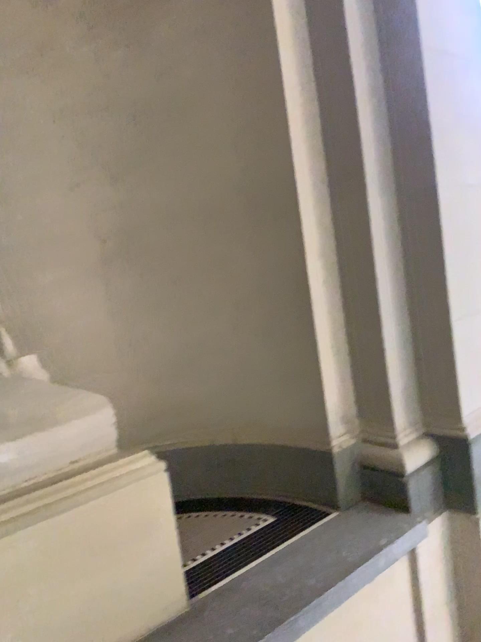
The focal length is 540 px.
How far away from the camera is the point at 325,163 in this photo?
2.14 meters

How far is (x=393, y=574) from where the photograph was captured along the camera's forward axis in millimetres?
2010

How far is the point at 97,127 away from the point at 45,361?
1.04m

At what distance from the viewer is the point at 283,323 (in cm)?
219

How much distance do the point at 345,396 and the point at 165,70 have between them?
1566mm

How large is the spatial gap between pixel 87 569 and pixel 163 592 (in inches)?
10.3

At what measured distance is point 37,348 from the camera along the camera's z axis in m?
2.33

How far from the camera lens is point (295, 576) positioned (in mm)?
1707

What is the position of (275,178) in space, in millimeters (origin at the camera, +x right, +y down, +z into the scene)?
(134, -553, 2104)

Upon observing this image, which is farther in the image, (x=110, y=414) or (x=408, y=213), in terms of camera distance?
(x=408, y=213)

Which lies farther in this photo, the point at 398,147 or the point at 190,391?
the point at 190,391

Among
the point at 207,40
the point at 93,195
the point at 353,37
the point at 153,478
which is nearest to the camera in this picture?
the point at 153,478

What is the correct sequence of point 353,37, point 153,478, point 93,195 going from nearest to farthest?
point 153,478 → point 353,37 → point 93,195

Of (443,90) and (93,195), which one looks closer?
(443,90)

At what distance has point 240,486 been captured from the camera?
7.77 feet

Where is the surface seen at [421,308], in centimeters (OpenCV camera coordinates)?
(71, -4, 212)

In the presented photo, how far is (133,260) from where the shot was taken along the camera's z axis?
2.38 m

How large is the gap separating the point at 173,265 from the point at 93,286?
1.20ft

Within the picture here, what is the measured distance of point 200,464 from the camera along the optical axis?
7.94ft

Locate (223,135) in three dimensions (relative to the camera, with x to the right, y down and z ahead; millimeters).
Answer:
(-76, -758, 2215)

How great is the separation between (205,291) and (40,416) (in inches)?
39.7

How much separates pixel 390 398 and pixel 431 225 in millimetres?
681

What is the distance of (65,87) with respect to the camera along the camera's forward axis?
230cm
